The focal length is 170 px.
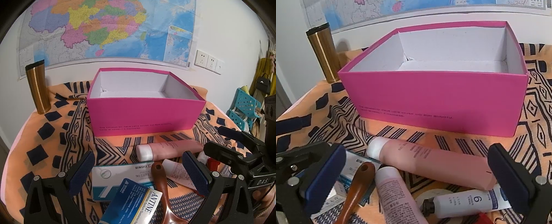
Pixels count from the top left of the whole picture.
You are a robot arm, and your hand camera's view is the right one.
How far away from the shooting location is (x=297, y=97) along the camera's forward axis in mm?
1214

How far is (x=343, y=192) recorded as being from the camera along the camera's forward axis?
0.608 ft

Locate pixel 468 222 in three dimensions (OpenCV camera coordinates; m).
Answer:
(0.056, 0.118, 0.142)

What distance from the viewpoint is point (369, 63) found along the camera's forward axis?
34.3 cm

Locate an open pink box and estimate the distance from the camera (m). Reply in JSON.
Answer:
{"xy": [439, 100], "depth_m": 0.220}

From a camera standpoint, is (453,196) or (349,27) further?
(349,27)

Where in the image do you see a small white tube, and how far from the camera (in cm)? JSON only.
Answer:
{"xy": [466, 202], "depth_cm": 14.0}

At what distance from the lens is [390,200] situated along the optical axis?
0.500 ft

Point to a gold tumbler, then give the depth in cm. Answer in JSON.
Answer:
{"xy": [324, 54], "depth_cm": 45.4}

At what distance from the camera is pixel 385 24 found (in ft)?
1.547

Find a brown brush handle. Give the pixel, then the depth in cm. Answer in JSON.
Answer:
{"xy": [351, 202], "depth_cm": 16.6}

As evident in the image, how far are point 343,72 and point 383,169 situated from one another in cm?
17.2

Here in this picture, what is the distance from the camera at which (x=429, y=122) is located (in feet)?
0.848

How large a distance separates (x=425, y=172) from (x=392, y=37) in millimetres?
348

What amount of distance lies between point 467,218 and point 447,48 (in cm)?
37.8

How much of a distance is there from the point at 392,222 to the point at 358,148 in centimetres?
15.8

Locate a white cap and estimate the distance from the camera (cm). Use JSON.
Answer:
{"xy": [375, 148], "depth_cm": 21.9}

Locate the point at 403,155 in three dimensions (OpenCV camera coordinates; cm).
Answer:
(-1.3, 5.3, 20.2)

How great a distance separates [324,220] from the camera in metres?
0.167

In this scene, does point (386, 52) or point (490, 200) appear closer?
point (490, 200)

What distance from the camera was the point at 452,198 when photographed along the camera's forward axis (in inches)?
5.66

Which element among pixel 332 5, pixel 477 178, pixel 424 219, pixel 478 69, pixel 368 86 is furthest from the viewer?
pixel 332 5
